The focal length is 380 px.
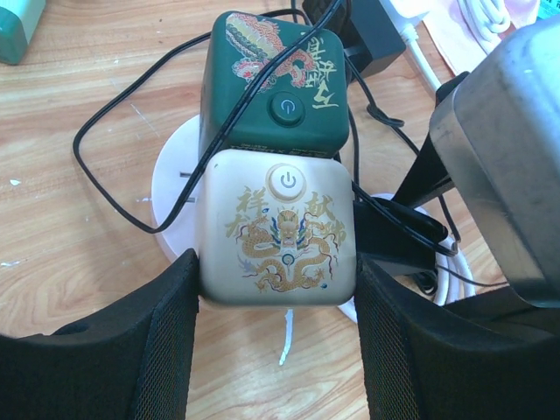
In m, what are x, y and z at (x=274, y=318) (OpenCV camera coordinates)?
(-0.003, 0.062, 0.215)

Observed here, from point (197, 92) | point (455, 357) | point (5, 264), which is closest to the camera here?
point (455, 357)

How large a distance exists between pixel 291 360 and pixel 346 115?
13.8 centimetres

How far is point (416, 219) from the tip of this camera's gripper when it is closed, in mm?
65

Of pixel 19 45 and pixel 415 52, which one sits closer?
pixel 19 45

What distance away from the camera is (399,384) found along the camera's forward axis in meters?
0.10

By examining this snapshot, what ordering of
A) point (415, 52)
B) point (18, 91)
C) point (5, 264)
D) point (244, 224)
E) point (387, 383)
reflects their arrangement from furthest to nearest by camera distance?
point (415, 52)
point (18, 91)
point (5, 264)
point (244, 224)
point (387, 383)

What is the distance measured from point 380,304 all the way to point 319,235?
0.03m

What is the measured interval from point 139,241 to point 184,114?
0.08 m

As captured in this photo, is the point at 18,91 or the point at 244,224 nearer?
the point at 244,224

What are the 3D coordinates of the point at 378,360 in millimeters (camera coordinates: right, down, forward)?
(31, 47, 117)

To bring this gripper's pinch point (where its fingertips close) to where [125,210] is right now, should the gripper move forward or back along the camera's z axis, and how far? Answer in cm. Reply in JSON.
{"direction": "forward", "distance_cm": 5.1}

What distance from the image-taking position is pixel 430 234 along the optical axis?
0.552ft

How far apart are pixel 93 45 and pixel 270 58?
131 mm

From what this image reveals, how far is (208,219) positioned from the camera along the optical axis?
0.13m

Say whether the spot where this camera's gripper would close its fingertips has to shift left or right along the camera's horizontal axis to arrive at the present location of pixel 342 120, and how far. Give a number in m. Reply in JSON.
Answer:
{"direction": "right", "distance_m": 0.024}

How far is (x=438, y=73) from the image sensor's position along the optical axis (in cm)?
33.5

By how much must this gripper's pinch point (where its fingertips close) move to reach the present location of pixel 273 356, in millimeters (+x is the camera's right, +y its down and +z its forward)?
(-5, 62, 60)

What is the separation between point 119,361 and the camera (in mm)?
72

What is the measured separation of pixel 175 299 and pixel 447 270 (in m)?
0.21

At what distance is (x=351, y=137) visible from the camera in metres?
0.28

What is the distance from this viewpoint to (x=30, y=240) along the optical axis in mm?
179

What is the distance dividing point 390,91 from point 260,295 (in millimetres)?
240

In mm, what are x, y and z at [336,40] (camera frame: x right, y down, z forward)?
(24, -71, 158)

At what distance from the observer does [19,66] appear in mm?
200

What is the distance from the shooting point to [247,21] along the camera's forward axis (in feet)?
0.49

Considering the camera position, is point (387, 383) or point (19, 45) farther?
point (19, 45)
